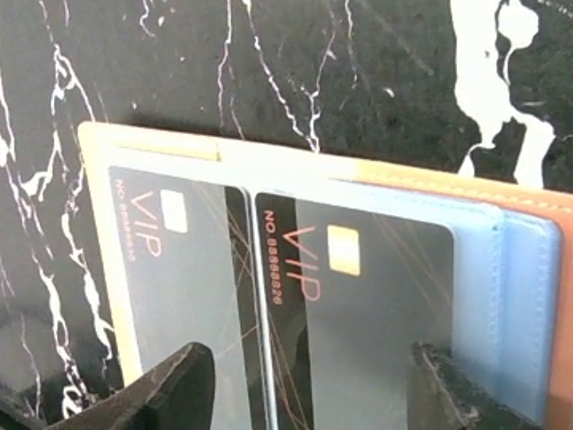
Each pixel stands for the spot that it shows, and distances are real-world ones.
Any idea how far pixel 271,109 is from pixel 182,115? 4 centimetres.
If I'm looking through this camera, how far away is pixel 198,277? 19 centimetres.
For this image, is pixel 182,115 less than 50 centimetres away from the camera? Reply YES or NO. YES.
